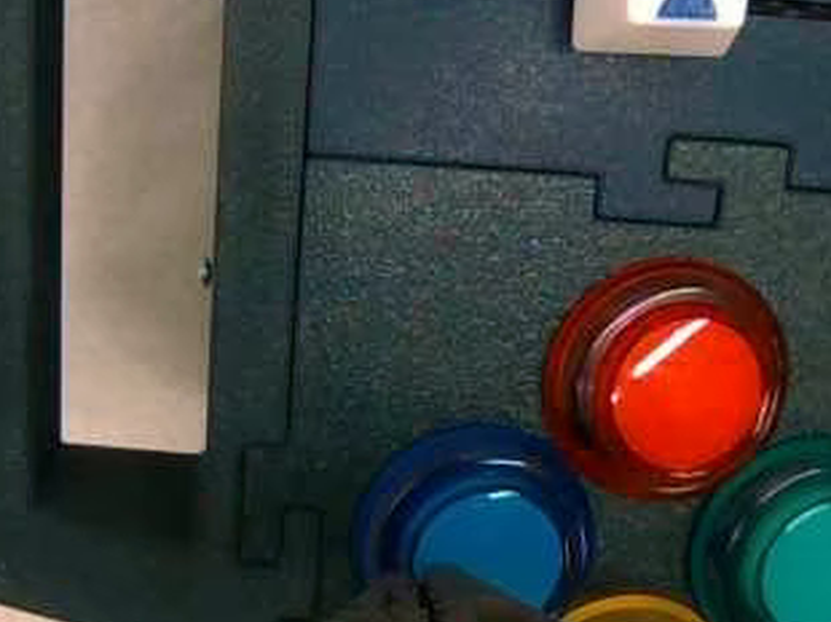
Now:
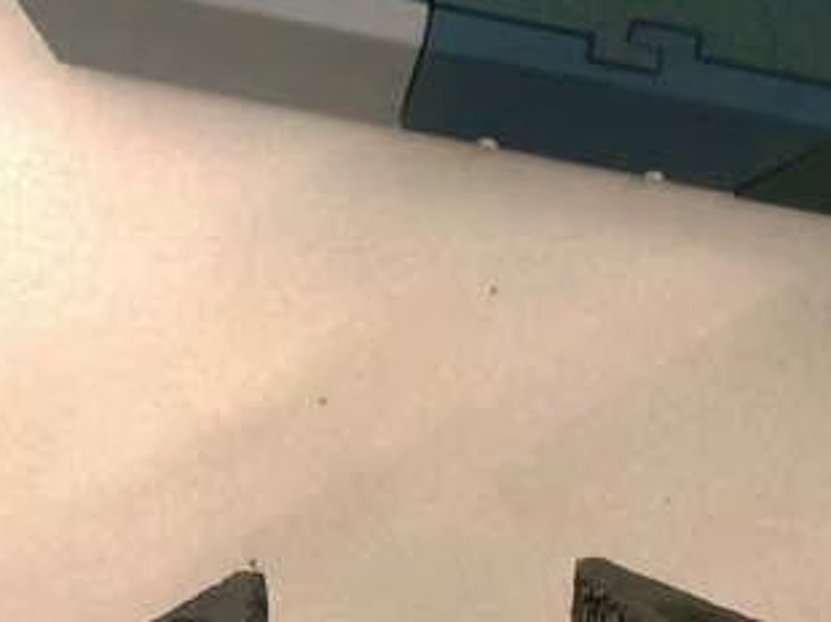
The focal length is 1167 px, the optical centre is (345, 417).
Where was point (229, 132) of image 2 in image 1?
out of view
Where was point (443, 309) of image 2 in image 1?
out of view
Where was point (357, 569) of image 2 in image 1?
out of view
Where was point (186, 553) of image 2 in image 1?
out of view
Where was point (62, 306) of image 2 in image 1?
out of view
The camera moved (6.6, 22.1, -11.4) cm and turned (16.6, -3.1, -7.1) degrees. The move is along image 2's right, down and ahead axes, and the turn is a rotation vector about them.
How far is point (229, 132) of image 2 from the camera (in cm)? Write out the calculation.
In image 1: out of view, so can't triangulate
Depth ≈ 34.8 cm
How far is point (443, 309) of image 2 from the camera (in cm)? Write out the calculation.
In image 1: out of view, so can't triangulate
Depth ≈ 35.0 cm
